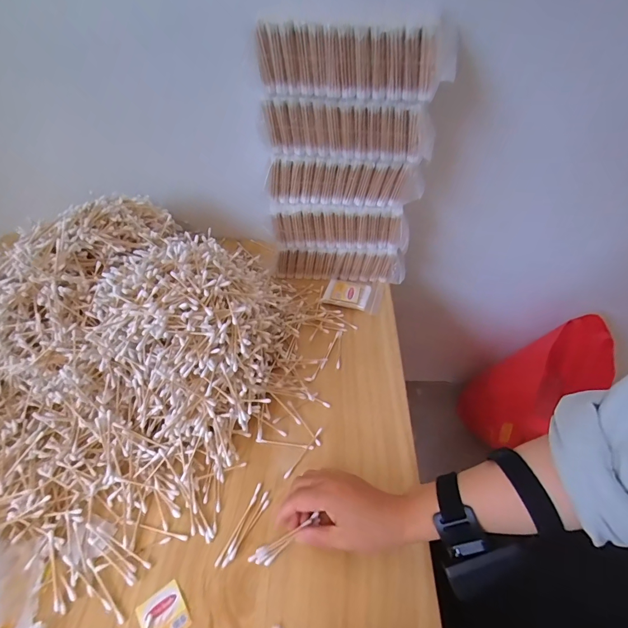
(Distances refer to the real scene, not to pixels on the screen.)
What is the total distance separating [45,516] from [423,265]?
0.735 m

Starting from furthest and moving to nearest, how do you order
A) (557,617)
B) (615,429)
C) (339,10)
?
(339,10) → (557,617) → (615,429)

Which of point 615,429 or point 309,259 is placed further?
point 309,259

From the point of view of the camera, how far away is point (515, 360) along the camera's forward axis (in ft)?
3.065

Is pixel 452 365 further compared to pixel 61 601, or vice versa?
pixel 452 365

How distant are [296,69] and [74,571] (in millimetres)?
585

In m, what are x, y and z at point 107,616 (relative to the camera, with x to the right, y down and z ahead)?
(-0.193, 0.283, 0.337)

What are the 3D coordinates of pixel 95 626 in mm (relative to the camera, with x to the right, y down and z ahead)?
(-201, 288, 333)

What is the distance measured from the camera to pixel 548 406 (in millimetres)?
732

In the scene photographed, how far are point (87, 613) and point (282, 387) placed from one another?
0.955ft

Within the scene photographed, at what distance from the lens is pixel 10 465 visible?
41.9 cm

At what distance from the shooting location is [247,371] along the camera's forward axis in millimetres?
427

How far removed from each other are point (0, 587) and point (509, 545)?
482 millimetres

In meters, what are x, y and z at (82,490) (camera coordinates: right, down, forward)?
(-0.262, 0.199, 0.408)

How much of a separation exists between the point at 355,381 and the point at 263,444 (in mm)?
155

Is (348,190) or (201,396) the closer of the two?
(201,396)

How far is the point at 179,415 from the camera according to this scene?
39.0 cm

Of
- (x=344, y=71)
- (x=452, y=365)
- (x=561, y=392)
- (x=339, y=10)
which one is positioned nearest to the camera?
(x=344, y=71)

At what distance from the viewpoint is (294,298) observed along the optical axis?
0.622 metres

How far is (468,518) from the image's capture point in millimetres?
317

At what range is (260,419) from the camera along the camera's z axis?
458 millimetres

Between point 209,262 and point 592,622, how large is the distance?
20.52 inches

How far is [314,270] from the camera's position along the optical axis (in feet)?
2.122
